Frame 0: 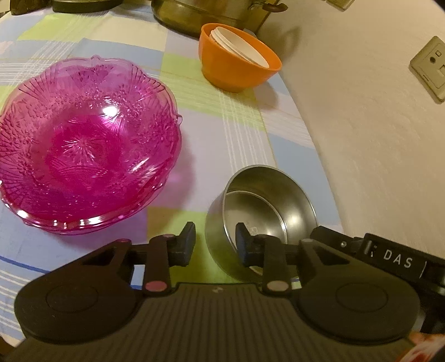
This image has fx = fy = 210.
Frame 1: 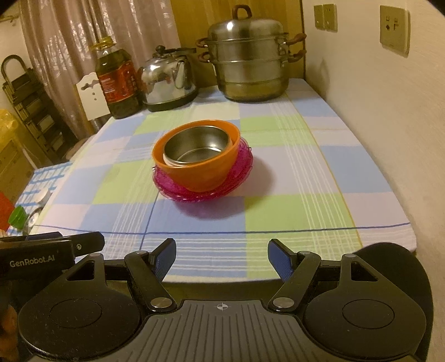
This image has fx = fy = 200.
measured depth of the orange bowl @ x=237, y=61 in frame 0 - 26 centimeters
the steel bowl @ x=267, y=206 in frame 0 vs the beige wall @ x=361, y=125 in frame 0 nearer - the steel bowl
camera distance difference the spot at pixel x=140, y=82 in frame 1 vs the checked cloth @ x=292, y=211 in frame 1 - 34 centimeters
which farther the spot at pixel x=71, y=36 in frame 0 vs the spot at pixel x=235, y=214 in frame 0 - the spot at pixel x=71, y=36 in frame 0
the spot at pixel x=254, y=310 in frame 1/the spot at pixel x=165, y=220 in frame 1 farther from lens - the spot at pixel x=165, y=220 in frame 1
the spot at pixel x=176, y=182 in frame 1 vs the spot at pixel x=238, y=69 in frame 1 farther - the spot at pixel x=238, y=69 in frame 1
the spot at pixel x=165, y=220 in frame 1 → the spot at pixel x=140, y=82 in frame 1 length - 59 centimeters
